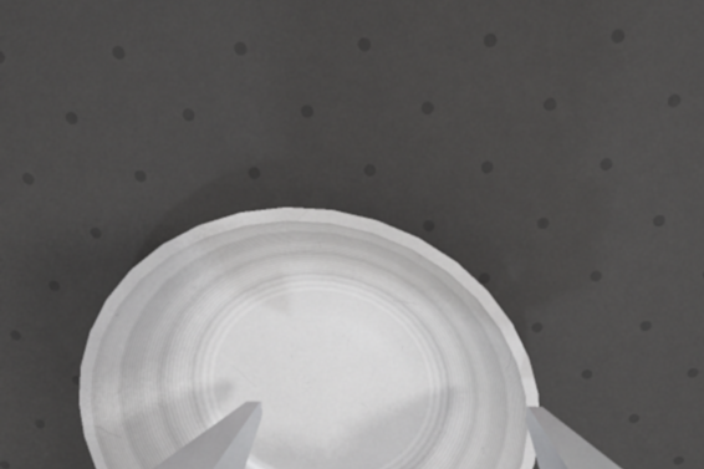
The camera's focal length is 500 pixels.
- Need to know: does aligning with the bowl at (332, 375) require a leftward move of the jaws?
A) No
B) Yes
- B
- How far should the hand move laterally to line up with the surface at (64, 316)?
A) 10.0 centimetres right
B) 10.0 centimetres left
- B
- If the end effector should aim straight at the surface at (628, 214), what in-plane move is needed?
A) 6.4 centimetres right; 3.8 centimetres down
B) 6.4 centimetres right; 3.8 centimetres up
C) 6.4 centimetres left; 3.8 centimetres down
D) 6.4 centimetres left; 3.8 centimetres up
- B
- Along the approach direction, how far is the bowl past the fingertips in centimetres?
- 3.3 centimetres
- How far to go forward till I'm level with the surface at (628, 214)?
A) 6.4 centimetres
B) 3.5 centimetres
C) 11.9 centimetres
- B
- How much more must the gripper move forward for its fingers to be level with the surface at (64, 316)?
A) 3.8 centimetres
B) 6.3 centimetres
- A
